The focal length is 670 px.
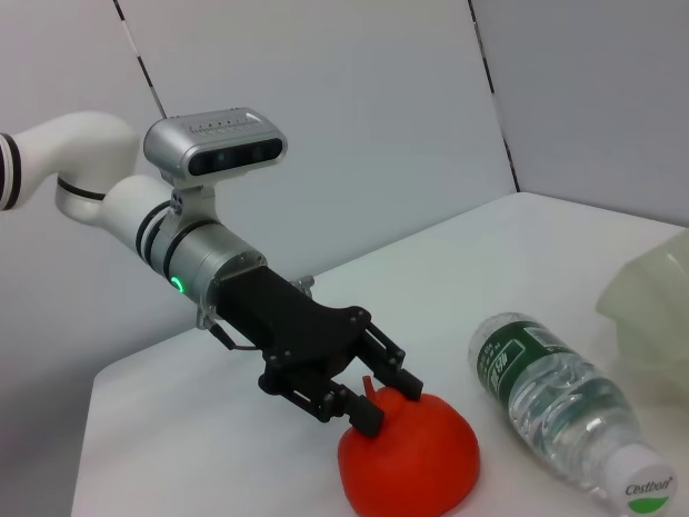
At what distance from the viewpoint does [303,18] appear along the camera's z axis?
80.0 cm

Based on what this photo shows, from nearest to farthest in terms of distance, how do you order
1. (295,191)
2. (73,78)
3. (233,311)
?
(233,311) < (73,78) < (295,191)

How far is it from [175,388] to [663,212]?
0.519 metres

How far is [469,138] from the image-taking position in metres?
0.888

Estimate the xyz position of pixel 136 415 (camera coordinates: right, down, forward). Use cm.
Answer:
(-20.3, 15.3, 66.0)

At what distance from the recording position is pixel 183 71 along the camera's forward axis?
78.4 cm

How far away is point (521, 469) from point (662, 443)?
0.267 ft

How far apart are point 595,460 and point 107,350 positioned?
643 millimetres

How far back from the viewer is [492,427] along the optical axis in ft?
1.495

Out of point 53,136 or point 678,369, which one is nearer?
point 678,369

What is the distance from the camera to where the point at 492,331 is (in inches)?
17.88

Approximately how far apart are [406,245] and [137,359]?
36.0cm

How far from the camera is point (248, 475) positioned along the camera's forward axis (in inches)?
19.65

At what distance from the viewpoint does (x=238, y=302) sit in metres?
0.428

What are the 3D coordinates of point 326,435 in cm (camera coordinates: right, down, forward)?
(-1.4, 13.5, 51.5)

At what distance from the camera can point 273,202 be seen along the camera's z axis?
0.849 m

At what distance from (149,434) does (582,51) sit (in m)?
0.562

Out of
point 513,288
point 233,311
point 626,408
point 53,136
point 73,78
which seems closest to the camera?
point 626,408

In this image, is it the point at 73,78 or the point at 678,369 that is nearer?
the point at 678,369

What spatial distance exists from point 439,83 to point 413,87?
34mm

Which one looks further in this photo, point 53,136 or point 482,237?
point 482,237

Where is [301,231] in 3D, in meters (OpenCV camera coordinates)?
(-0.055, -0.035, 0.868)

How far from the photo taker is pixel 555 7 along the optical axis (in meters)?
0.700
